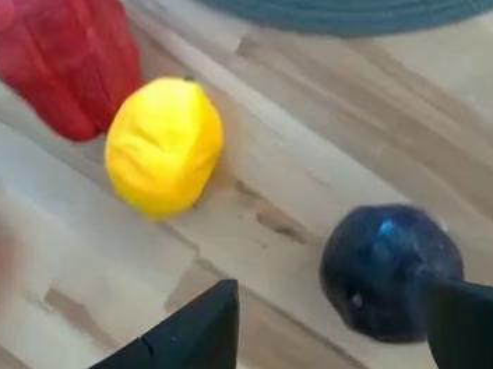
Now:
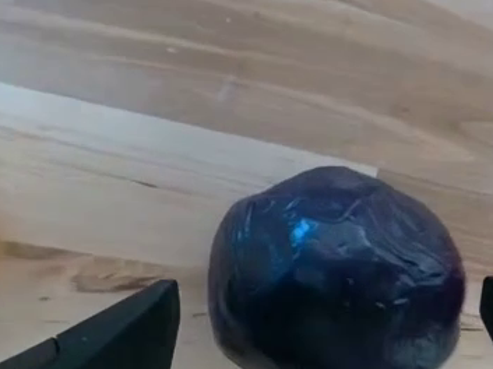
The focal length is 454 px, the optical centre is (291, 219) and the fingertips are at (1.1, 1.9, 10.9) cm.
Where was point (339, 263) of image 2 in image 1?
[398, 249]
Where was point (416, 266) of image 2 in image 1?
[433, 264]
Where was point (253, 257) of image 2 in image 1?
[356, 233]
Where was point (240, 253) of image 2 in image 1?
[351, 228]
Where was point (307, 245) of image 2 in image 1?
[386, 235]
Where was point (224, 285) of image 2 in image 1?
[335, 245]
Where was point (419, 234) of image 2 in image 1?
[443, 251]
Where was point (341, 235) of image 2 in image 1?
[403, 236]
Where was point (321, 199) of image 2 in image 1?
[401, 216]
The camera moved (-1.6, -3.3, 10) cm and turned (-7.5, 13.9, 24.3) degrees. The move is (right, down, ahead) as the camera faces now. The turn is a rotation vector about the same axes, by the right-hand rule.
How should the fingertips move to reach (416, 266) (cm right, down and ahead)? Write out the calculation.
Match in image 1: (433, 264)
Lens distortion: small
Without the rotation = (433, 264) rotated by (7.5, -13.9, -24.3) degrees = (315, 168)
Shift in x = 315 - 416 = -101 px
Pixels from centre = 315 - 291 = 24 px
Depth = (focal length × move right - pixels from centre × move ahead) / shift = (454 × (-1.6) - 24 × 10) / (-101) = (-726.4 - 240) / (-101) = -966.4 / (-101) = 9.6 cm
Right of the camera = (x - centre x) × depth / focal length = (416 - 291) × 9.6 / 454 = 2.6 cm
Down from the camera = (y - centre y) × depth / focal length = (266 - 219) × 9.6 / 454 = 1.0 cm
Offset = (right, down, depth) - fingertips = (2.6, 1.0, 9.6) - (1.1, 1.9, 10.9) = (1.5, -0.9, -1.3) cm
Between the fingers? maybe
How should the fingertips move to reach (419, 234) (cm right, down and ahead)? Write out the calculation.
Match in image 1: (443, 251)
Lens distortion: small
Without the rotation = (443, 251) rotated by (7.5, -13.9, -24.3) degrees = (319, 153)
Shift in x = 319 - 419 = -100 px
Pixels from centre = 319 - 291 = 28 px
Depth = (focal length × move right - pixels from centre × move ahead) / shift = (454 × (-1.6) - 28 × 10) / (-100) = (-726.4 - 280) / (-100) = -1006.4 / (-100) = 10.1 cm
Right of the camera = (x - centre x) × depth / focal length = (419 - 291) × 10.1 / 454 = 2.8 cm
Down from the camera = (y - centre y) × depth / focal length = (234 - 219) × 10.1 / 454 = 0.3 cm
Offset = (right, down, depth) - fingertips = (2.8, 0.3, 10.1) - (1.1, 1.9, 10.9) = (1.7, -1.6, -0.8) cm
Between the fingers? maybe
